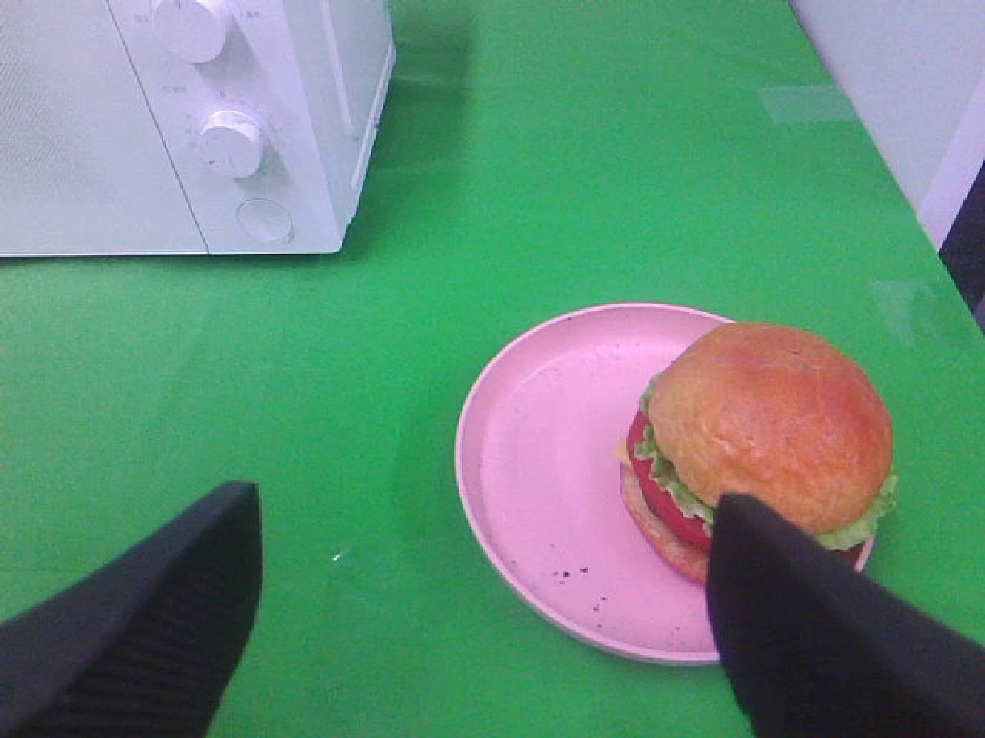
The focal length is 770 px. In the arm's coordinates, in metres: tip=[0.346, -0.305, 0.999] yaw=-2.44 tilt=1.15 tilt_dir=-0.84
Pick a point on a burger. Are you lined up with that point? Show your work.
Burger: pixel (762, 446)
Where the gripper would land if lowered vertically: below the image
Error right in the image ≈ 0.103 m
Error up in the image ≈ 0.124 m
Image right, in the arm's axes = (cos(yaw), sin(yaw)) = (cos(-2.44), sin(-2.44)) = (-0.764, -0.645)
Image up, in the arm's axes = (-sin(yaw), cos(yaw)) = (0.645, -0.764)
Move = error right * image right + error up * image up = 0.103 * (-0.764, -0.645) + 0.124 * (0.645, -0.764) = (0.001, -0.161) m
Goal = tip + move = (0.346, -0.305) + (0.001, -0.161) = (0.347, -0.466) m
Length of the move = sqrt(0.001^2 + (-0.161)^2) = 0.161 m
Lined up (within 0.02 m)? 0.161 >= 0.02, so no
